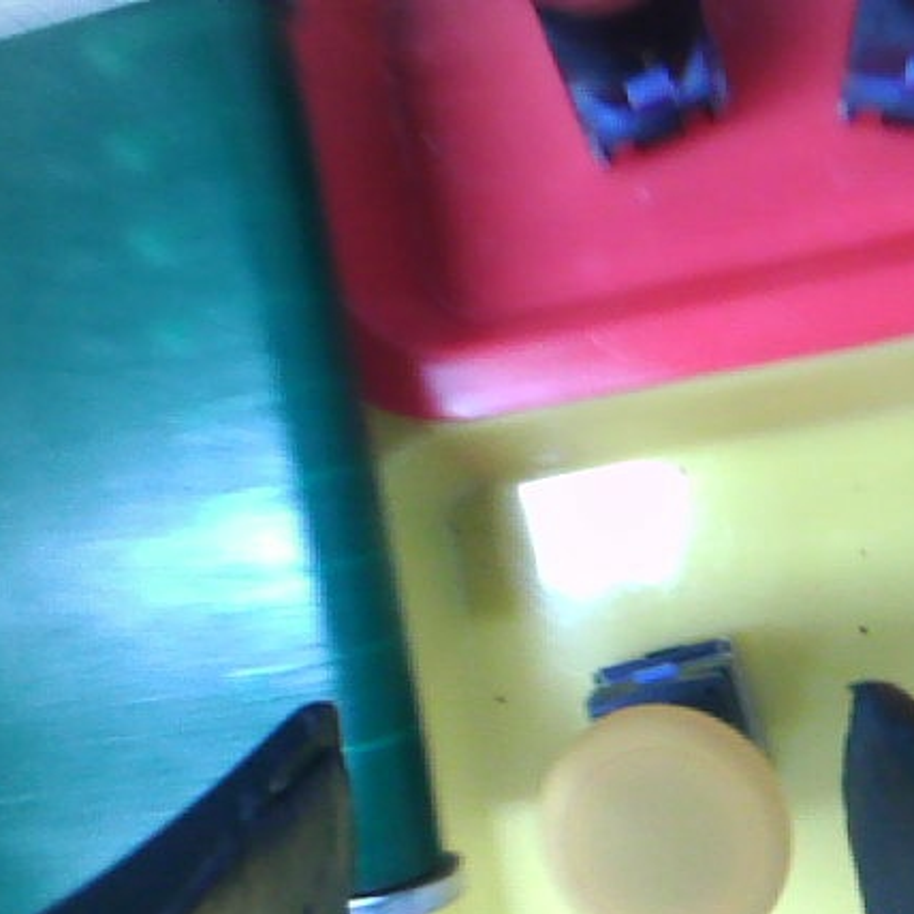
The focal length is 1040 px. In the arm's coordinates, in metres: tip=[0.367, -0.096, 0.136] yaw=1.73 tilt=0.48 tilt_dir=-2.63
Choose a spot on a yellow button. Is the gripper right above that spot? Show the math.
Yellow button: at (667, 831)
Where the gripper would land: (655, 723)
Offset right in the image ≈ 0.001 m
Offset up in the image ≈ -0.015 m
Image right, in the arm's axes = (cos(yaw), sin(yaw)) = (cos(1.73), sin(1.73)) = (-0.159, 0.987)
Image up, in the arm's axes = (-sin(yaw), cos(yaw)) = (-0.987, -0.159)
Move = offset right × image right + offset up × image up = 0.001 × (-0.159, 0.987) + (-0.015) × (-0.987, -0.159) = (0.015, 0.003) m
Target = tip + move = (0.367, -0.096) + (0.015, 0.003) = (0.382, -0.093) m
Length of the move = √(0.015² + 0.003²) = 0.015 m
Lined up (within 0.02 m)? 0.015 < 0.02, so yes
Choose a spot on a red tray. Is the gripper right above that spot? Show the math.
Red tray: at (519, 276)
Where the gripper would land: (655, 723)
Offset right in the image ≈ -0.037 m
Offset up in the image ≈ 0.093 m
Image right, in the arm's axes = (cos(yaw), sin(yaw)) = (cos(1.73), sin(1.73)) = (-0.159, 0.987)
Image up, in the arm's axes = (-sin(yaw), cos(yaw)) = (-0.987, -0.159)
Move = offset right × image right + offset up × image up = -0.037 × (-0.159, 0.987) + 0.093 × (-0.987, -0.159) = (-0.086, -0.051) m
Target = tip + move = (0.367, -0.096) + (-0.086, -0.051) = (0.281, -0.147) m
Length of the move = √((-0.086)² + (-0.051)²) = 0.100 m
Lined up (within 0.02 m)? 0.100 ≥ 0.02, so no
